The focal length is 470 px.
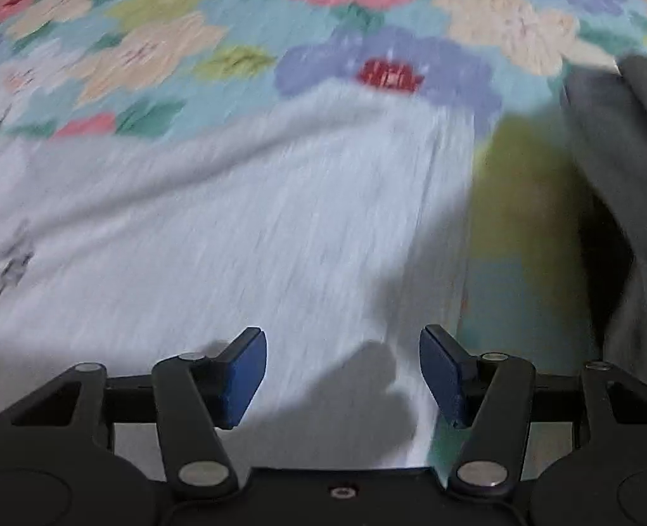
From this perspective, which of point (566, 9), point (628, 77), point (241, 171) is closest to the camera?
point (628, 77)

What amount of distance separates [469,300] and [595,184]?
2.94 inches

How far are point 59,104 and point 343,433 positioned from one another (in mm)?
343

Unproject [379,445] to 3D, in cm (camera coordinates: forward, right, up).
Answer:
(16.9, 2.1, -6.9)

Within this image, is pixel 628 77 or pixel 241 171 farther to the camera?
pixel 241 171

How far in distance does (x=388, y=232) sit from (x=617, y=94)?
133 mm

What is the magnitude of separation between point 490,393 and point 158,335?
0.159 metres

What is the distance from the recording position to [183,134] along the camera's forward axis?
0.919 ft

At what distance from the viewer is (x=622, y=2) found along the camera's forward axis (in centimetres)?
38.9

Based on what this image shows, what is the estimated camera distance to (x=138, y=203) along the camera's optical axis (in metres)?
0.244

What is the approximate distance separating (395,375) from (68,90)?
356 millimetres

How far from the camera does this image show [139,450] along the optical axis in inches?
6.22

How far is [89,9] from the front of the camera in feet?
1.511

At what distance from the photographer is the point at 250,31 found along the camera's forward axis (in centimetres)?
36.0

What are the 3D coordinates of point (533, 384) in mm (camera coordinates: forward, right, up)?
(83, 41, -24)

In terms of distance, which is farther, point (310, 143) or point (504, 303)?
point (310, 143)

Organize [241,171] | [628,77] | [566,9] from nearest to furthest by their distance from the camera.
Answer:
[628,77] → [241,171] → [566,9]

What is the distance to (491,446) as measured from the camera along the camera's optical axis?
63mm

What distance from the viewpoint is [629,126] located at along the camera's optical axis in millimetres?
162

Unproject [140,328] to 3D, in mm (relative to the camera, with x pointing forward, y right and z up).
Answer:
(203, -84, -31)

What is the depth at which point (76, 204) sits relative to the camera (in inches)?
9.75

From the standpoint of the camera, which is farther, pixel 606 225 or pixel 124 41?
pixel 124 41

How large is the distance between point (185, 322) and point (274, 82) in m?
0.186
